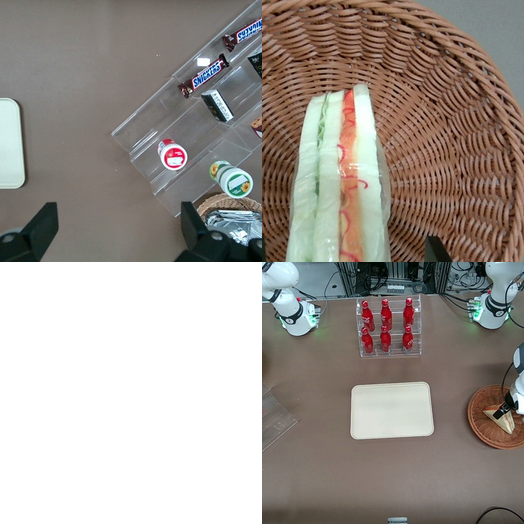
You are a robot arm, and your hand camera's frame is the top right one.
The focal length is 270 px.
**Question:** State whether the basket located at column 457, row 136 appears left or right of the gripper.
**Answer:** right

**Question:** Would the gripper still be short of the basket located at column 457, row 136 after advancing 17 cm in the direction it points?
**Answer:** No

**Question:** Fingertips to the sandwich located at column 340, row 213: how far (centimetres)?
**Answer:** 3.8

